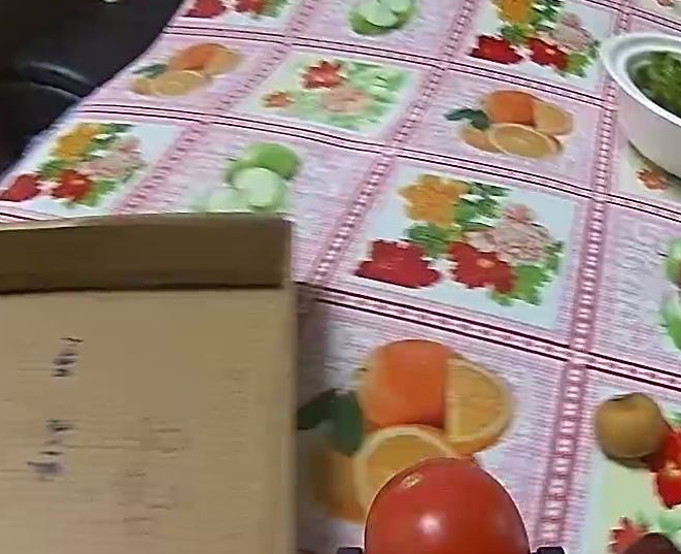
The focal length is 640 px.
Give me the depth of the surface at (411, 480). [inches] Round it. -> 4 inches
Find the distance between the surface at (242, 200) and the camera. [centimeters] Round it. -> 35 centimeters
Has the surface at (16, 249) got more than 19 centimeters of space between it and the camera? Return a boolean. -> True
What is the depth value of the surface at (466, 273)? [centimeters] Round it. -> 30 centimeters
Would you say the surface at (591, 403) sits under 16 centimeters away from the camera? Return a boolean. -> False
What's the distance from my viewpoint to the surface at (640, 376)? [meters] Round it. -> 0.25 meters
